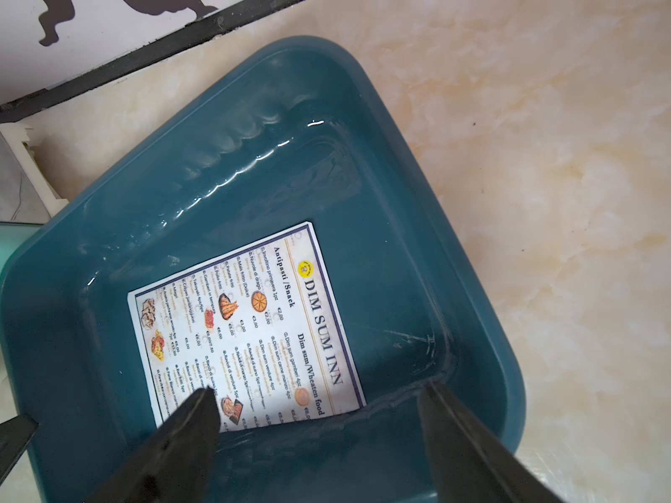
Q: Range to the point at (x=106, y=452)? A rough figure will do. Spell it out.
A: twenty-six centimetres
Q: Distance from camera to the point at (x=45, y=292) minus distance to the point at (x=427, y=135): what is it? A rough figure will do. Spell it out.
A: four centimetres
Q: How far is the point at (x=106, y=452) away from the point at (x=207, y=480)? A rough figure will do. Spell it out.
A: twenty-seven centimetres
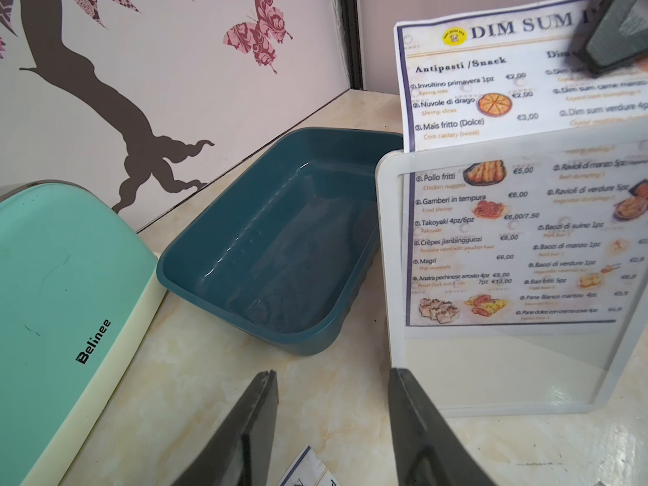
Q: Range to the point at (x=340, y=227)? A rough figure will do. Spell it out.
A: forty-two centimetres
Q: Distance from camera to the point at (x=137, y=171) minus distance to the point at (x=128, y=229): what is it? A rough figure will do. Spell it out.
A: seventeen centimetres
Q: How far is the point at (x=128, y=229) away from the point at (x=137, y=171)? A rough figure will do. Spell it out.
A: twenty-three centimetres
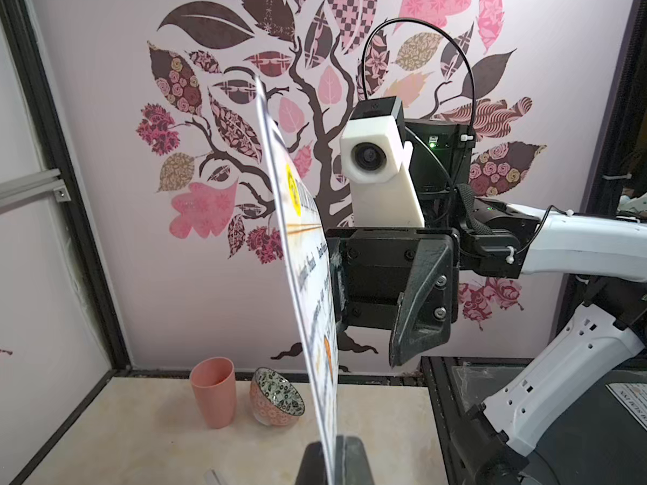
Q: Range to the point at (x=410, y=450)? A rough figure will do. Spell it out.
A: sixty-two centimetres
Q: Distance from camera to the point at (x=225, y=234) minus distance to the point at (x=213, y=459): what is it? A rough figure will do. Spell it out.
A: thirteen centimetres
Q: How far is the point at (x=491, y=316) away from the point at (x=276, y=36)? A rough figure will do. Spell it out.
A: sixty-eight centimetres
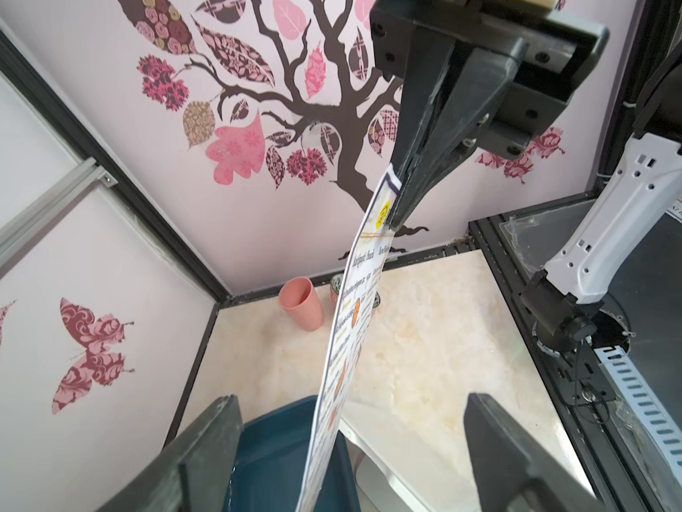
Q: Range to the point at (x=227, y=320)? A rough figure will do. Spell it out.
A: eighty centimetres
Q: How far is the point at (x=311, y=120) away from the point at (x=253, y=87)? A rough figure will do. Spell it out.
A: twelve centimetres
